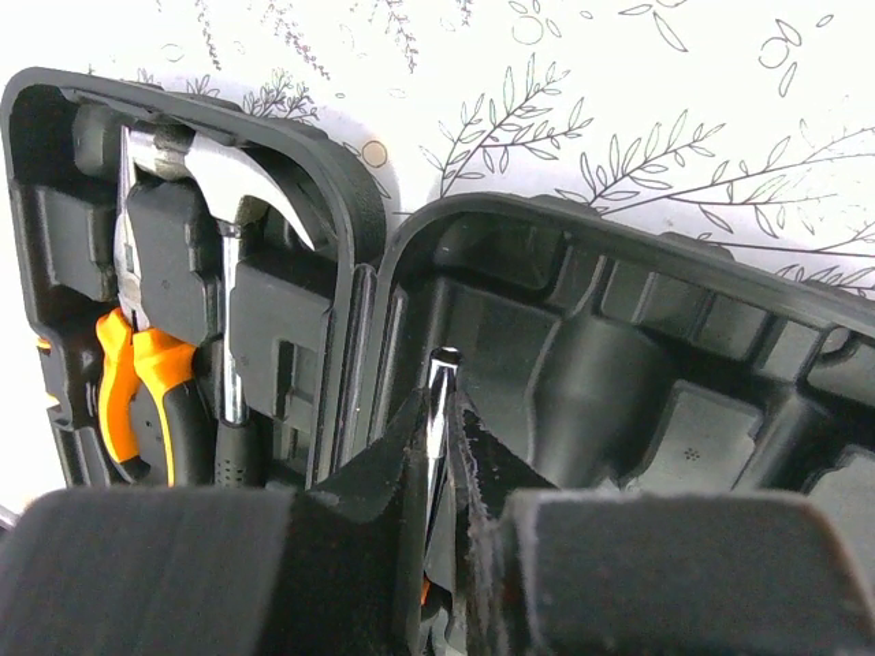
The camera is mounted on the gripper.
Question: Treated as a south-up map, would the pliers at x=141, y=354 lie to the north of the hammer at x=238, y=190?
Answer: Yes

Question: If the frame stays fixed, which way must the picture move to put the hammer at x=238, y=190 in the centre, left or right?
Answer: Right

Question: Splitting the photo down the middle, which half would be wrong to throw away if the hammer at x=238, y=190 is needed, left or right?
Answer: Left

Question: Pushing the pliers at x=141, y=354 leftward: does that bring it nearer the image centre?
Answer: No

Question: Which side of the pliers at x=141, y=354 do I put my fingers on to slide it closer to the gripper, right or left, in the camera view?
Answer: Left

